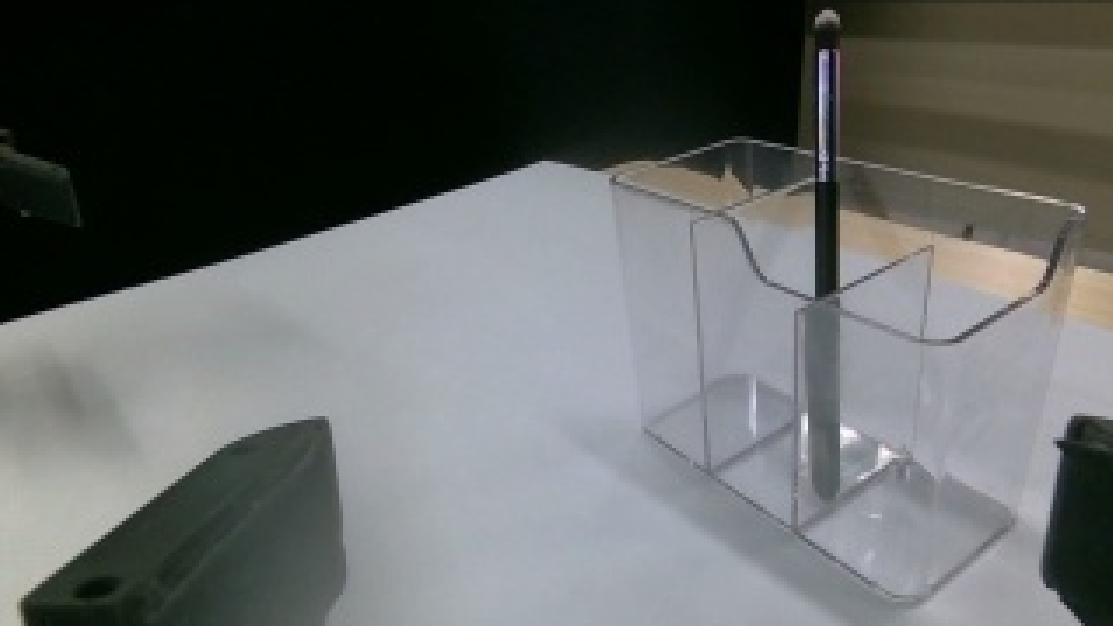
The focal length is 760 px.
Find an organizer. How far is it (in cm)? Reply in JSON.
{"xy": [848, 365], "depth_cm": 19.1}
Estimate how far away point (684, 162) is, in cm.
26.3
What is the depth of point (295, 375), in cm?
37.0
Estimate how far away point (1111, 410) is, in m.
0.274
